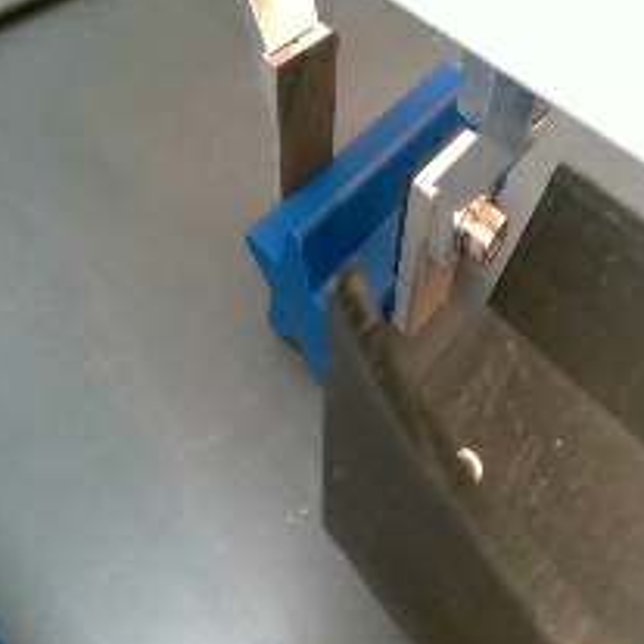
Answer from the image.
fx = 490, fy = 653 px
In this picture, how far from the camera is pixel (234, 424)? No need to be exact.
15 centimetres
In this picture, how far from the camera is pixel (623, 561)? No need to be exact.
12 centimetres
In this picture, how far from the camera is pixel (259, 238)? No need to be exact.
14 centimetres
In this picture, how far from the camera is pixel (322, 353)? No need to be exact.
15 centimetres
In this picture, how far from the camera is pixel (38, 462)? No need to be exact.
14 centimetres
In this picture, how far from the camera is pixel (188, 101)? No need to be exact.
22 centimetres
